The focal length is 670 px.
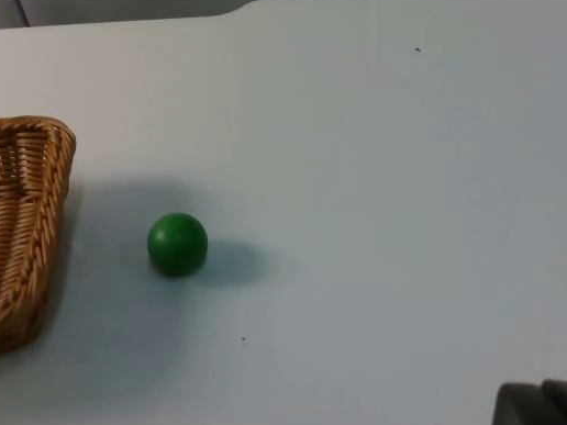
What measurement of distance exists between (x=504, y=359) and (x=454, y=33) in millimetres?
396

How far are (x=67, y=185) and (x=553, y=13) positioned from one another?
533mm

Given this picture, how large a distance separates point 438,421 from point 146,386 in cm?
18.4

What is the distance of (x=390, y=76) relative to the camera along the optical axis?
2.164 feet

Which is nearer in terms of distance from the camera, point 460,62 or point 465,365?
point 465,365

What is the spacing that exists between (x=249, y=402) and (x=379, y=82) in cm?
35.9

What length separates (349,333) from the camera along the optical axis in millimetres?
448

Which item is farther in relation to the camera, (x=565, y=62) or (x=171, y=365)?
(x=565, y=62)

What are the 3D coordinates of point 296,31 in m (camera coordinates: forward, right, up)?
(0.725, 0.013, 0.192)

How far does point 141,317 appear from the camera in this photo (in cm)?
46.6

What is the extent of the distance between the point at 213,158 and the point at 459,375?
0.28 metres

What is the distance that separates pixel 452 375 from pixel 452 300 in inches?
2.38

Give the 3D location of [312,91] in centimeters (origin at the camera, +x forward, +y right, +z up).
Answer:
(64.7, 2.8, 11.5)

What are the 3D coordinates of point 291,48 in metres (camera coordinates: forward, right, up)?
(0.701, 0.008, 0.168)

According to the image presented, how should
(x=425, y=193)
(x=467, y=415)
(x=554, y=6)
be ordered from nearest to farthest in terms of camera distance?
(x=467, y=415) < (x=425, y=193) < (x=554, y=6)

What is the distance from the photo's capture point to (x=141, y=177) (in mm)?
570

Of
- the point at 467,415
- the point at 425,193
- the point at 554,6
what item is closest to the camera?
the point at 467,415

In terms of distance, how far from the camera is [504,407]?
0.11m

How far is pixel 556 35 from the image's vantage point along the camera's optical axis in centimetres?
69.6

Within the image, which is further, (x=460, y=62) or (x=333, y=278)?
(x=460, y=62)

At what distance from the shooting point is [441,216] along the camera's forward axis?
1.714 feet

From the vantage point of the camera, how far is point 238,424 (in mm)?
405

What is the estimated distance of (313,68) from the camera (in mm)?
674
